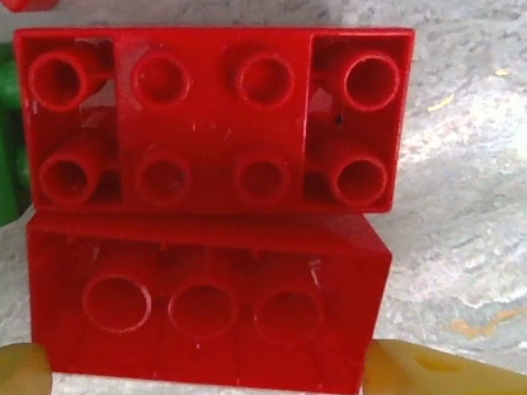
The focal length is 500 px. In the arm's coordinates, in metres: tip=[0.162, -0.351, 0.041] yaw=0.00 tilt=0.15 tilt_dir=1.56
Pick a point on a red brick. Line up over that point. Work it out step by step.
Red brick: at (205, 302)
Going straight down, the gripper lands at: (204, 365)
Error right in the image ≈ 0.000 m
Error up in the image ≈ 0.012 m
Image right, in the arm's axes = (cos(yaw), sin(yaw)) = (cos(0.00), sin(0.00)) = (1.000, 0.000)
Image up, in the arm's axes = (-sin(yaw), cos(yaw)) = (0.000, 1.000)
Move = error right × image right + error up × image up = 0.000 × (1.000, 0.000) + 0.012 × (0.000, 1.000) = (0.000, 0.012) m
Goal = tip + move = (0.162, -0.351) + (0.000, 0.012) = (0.162, -0.339) m
Length of the move = √(0.000² + 0.012²) = 0.012 m
Lined up before moving (within 0.02 m)? 0.012 < 0.02, so yes
